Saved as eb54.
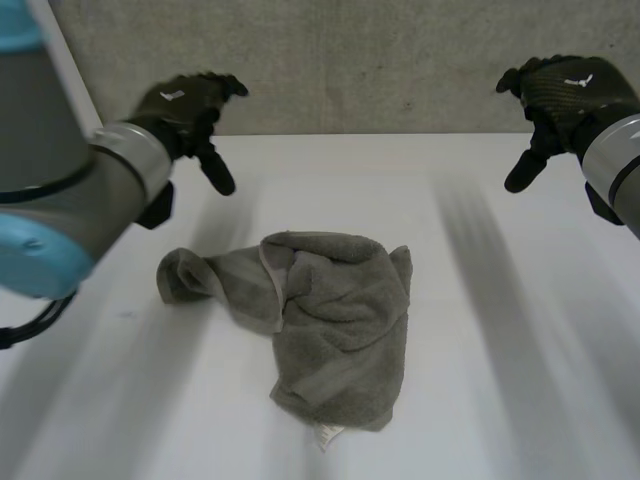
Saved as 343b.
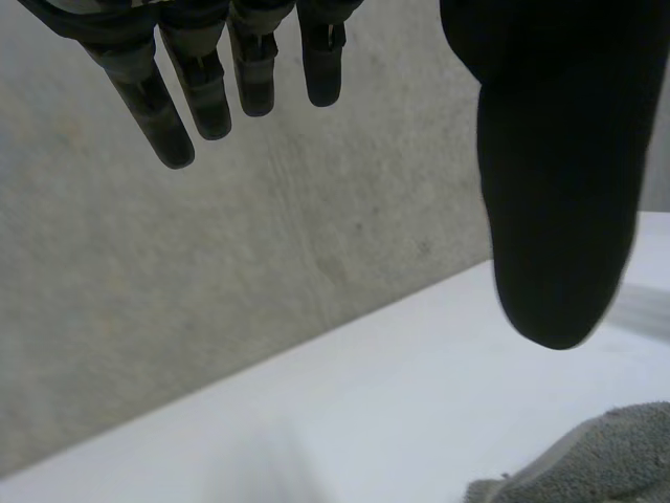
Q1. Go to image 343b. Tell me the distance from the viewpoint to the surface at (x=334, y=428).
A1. about 44.4 centimeters

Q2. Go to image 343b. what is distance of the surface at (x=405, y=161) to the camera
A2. about 69.8 centimeters

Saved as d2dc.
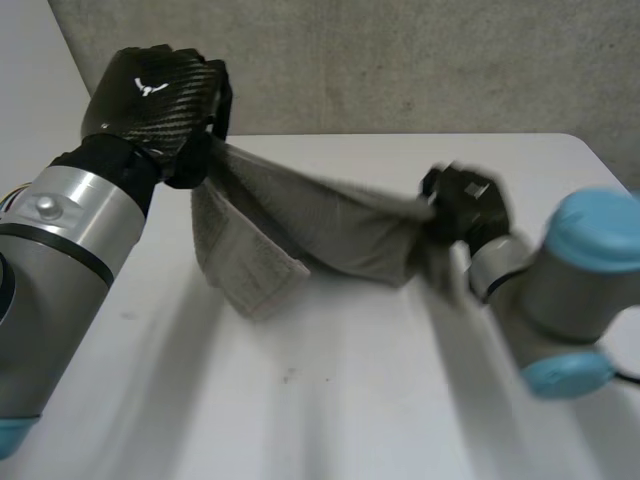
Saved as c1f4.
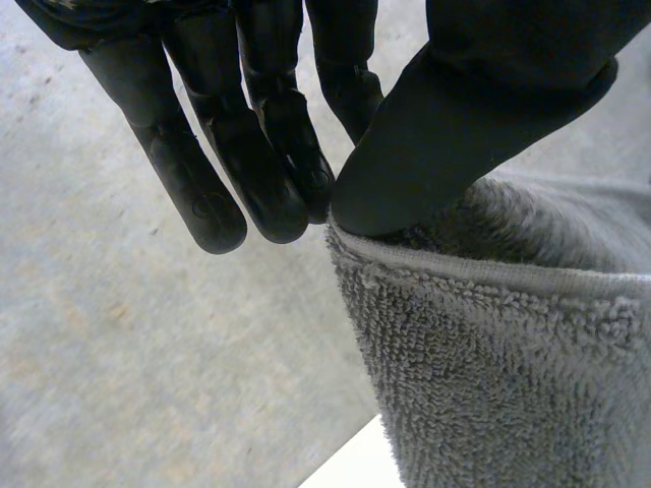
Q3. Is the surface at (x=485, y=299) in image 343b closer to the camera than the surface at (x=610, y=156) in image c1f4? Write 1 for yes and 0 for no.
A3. 1

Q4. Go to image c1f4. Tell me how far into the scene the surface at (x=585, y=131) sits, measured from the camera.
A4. about 89.4 centimeters

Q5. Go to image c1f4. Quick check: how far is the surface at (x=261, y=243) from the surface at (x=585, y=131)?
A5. about 76.7 centimeters

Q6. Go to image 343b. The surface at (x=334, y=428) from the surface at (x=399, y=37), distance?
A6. about 59.4 centimeters

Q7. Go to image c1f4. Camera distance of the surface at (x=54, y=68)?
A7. about 66.9 centimeters

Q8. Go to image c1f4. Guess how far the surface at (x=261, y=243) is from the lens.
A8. about 70.8 centimeters

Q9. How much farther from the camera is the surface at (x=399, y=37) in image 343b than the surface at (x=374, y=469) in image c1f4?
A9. 9.2 centimeters

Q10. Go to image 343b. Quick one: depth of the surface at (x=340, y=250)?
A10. about 67.7 centimeters

